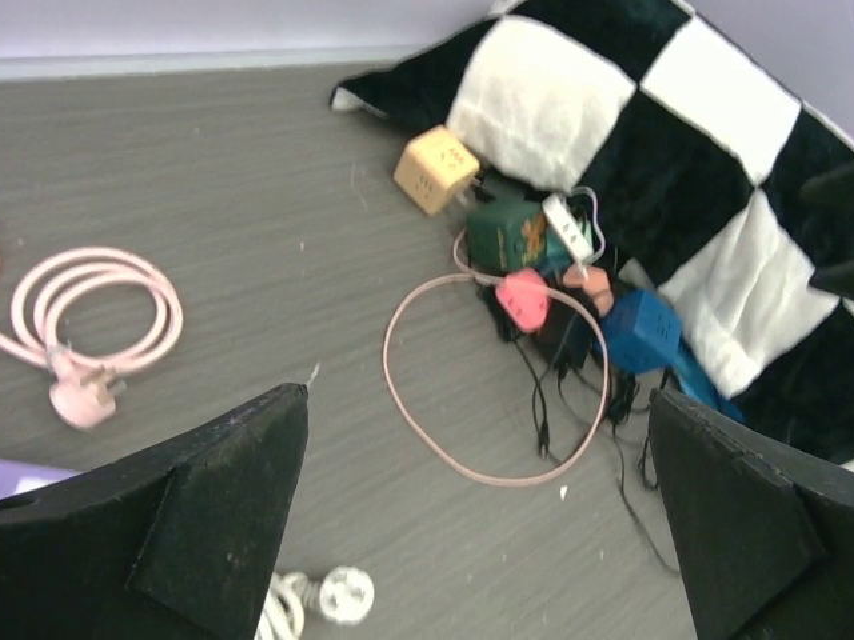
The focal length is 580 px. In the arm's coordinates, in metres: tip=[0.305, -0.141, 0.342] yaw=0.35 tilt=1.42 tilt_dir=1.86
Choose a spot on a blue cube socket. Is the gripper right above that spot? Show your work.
Blue cube socket: pixel (641, 326)
Going straight down, the gripper lands at: (298, 563)
Error right in the image ≈ 0.273 m
Error up in the image ≈ 0.221 m
Image right, in the arm's axes = (cos(yaw), sin(yaw)) = (cos(0.35), sin(0.35)) = (0.939, 0.343)
Image up, in the arm's axes = (-sin(yaw), cos(yaw)) = (-0.343, 0.939)
Move = error right · image right + error up · image up = 0.273 · (0.939, 0.343) + 0.221 · (-0.343, 0.939) = (0.181, 0.301) m
Target = tip + move = (0.305, -0.141) + (0.181, 0.301) = (0.486, 0.160) m
Distance to move = √(0.181² + 0.301²) = 0.351 m
Lined up (within 0.02 m)? 0.351 ≥ 0.02, so no
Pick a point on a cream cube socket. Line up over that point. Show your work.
Cream cube socket: pixel (437, 170)
Going straight down, the gripper lands at: (298, 563)
Error right in the image ≈ 0.062 m
Error up in the image ≈ 0.344 m
Image right, in the arm's axes = (cos(yaw), sin(yaw)) = (cos(0.35), sin(0.35)) = (0.939, 0.343)
Image up, in the arm's axes = (-sin(yaw), cos(yaw)) = (-0.343, 0.939)
Move = error right · image right + error up · image up = 0.062 · (0.939, 0.343) + 0.344 · (-0.343, 0.939) = (-0.060, 0.344) m
Target = tip + move = (0.305, -0.141) + (-0.060, 0.344) = (0.245, 0.203) m
Distance to move = √((-0.060)² + 0.344²) = 0.349 m
Lined up before the move (within 0.02 m)? 0.349 ≥ 0.02, so no
